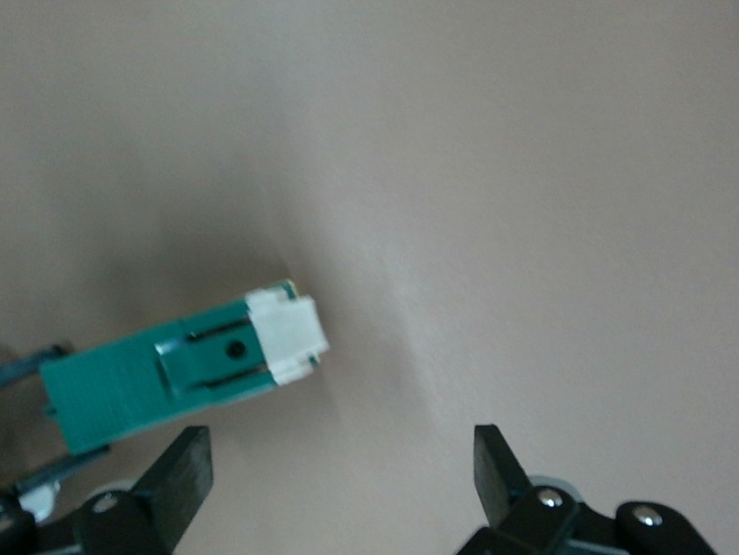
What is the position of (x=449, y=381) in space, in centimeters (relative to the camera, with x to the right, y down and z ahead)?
(4.5, 5.9, 25.4)

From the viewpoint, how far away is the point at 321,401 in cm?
24.6

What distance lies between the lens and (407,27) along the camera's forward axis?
10.00 inches

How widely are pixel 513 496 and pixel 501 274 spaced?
160mm

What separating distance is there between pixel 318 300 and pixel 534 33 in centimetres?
20.0

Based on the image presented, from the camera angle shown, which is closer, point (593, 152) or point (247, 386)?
point (247, 386)

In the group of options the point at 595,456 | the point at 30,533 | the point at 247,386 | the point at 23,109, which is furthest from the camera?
the point at 595,456

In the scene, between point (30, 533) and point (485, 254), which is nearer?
point (30, 533)

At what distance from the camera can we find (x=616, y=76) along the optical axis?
0.267 meters

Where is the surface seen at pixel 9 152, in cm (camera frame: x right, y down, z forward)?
(-18.5, -6.4, 23.1)

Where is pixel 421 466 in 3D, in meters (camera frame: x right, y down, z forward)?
(0.029, 0.106, 0.252)

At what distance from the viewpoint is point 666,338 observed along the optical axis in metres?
0.268

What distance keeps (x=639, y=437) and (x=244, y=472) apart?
0.230 m

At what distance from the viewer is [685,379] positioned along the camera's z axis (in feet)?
0.884

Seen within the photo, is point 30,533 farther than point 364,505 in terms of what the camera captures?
No

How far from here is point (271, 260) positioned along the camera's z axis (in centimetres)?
24.4

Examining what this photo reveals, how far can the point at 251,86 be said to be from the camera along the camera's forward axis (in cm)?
24.4

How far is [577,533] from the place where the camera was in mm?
96

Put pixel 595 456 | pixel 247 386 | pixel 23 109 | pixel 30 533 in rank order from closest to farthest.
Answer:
pixel 30 533, pixel 247 386, pixel 23 109, pixel 595 456

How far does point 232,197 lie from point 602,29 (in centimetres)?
23.8

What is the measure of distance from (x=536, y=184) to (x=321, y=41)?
0.480ft

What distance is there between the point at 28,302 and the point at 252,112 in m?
0.152

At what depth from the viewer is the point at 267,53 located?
0.246m
